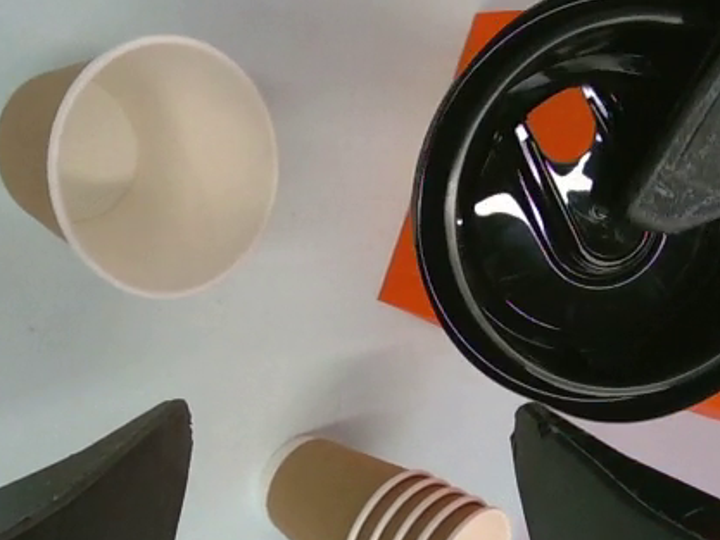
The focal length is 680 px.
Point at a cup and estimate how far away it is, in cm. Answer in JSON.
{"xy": [137, 150], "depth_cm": 30.2}
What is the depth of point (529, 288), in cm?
14.5
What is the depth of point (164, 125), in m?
0.28
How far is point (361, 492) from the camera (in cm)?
37.6
